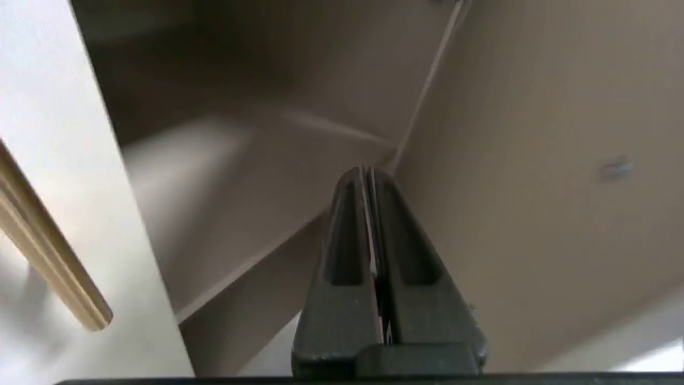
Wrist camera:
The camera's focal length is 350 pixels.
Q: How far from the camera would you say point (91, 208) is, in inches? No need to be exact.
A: 6 inches
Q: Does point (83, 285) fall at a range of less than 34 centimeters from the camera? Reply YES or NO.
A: YES
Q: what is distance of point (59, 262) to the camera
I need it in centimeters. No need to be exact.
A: 13 centimeters
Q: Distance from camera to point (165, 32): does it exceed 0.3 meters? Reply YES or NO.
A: YES
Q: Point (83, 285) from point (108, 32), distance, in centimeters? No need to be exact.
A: 60 centimeters
